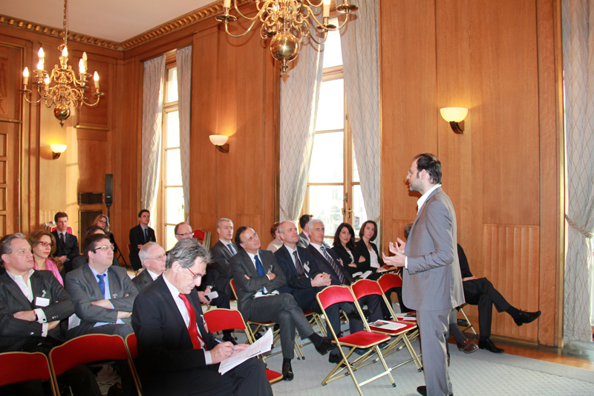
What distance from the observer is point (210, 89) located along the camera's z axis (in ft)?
26.3

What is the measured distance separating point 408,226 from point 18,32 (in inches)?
336

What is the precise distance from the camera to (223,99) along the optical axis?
25.4 ft

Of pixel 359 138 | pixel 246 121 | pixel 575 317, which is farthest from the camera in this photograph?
pixel 246 121

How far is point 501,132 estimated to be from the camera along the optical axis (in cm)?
480

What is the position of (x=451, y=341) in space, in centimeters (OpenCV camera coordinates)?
(171, 159, 469)

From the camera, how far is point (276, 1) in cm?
326

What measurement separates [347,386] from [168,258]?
2002 millimetres

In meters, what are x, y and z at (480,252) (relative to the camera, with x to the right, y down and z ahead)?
(2.14, 0.64, 4.93)

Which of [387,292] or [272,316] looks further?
[387,292]

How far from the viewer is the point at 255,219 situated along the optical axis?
718 centimetres

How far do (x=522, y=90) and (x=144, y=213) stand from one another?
19.5ft

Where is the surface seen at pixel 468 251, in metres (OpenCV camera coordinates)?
(2.04, 0.63, 5.01)

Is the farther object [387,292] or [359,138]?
[359,138]

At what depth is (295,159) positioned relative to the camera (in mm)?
6715

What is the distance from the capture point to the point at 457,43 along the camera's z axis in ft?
16.7

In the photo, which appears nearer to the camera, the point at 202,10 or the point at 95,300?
the point at 95,300

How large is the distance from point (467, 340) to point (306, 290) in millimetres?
1689

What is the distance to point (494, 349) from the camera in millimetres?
4309

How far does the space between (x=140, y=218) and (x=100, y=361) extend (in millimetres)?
4939

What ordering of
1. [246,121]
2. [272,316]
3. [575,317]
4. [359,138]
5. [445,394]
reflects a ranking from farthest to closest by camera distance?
[246,121], [359,138], [575,317], [272,316], [445,394]

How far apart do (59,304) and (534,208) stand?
462 centimetres

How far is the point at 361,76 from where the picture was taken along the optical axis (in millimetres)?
5984
